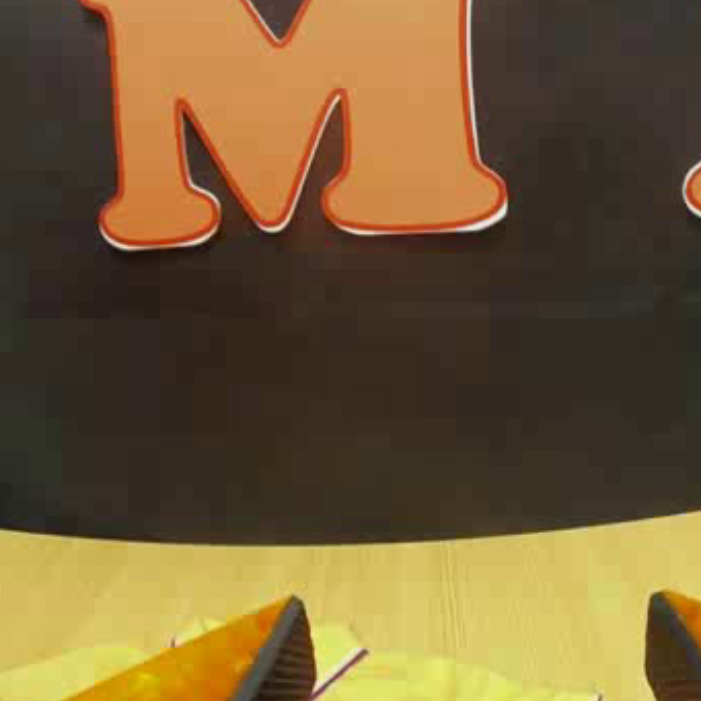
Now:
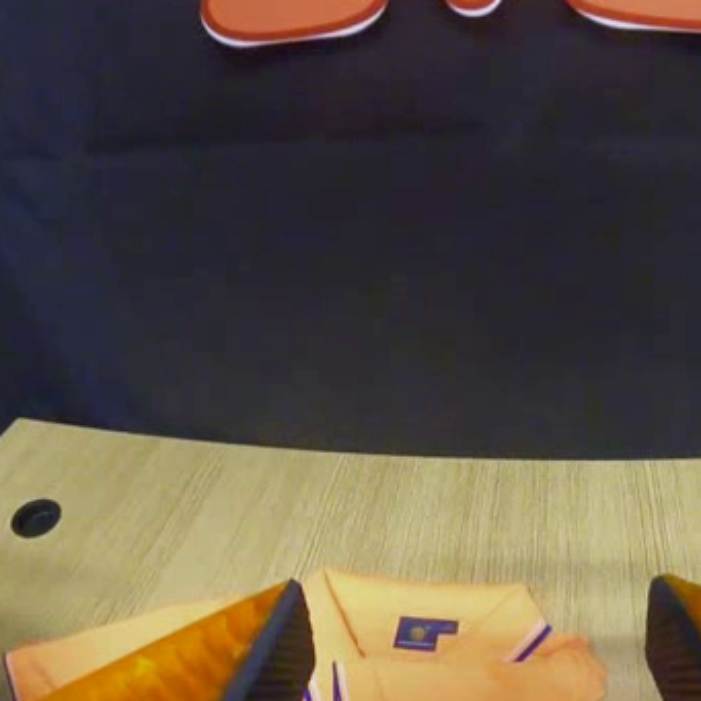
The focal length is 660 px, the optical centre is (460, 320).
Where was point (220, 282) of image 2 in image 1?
[113, 414]
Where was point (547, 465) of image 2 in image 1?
[367, 549]
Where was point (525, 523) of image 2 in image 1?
[348, 588]
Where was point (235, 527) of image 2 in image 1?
[133, 602]
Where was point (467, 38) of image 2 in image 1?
[269, 244]
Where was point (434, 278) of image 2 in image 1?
[262, 408]
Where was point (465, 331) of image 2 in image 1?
[288, 446]
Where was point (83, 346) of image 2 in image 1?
[7, 464]
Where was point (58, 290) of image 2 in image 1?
out of view
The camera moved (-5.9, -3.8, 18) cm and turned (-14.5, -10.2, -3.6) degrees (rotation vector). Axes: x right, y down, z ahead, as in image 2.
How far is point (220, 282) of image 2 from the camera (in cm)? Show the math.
In image 1: (113, 414)
Lens distortion: too large to triangulate
Depth by eye ≈ 46.0 cm
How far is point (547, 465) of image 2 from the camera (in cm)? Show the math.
In image 1: (367, 549)
Lens distortion: too large to triangulate
Depth by eye ≈ 52.2 cm
